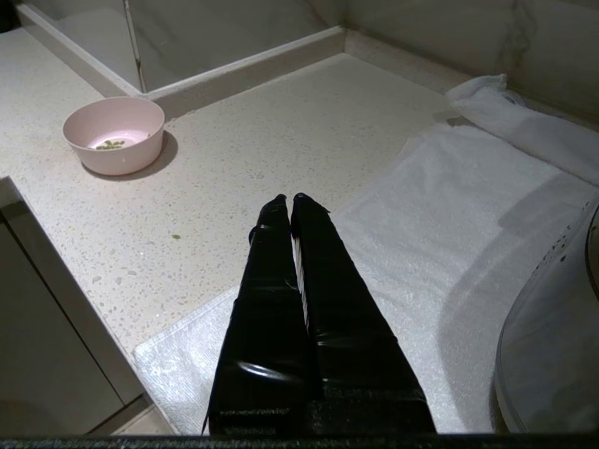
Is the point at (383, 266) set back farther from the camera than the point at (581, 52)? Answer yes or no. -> No
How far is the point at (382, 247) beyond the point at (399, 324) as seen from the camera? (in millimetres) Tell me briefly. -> 60 millimetres farther.
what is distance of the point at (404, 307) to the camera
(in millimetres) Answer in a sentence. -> I'd say 360 millimetres.
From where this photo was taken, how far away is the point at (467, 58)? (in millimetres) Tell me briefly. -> Around 618 millimetres.
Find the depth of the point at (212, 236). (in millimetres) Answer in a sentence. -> Its depth is about 407 millimetres.
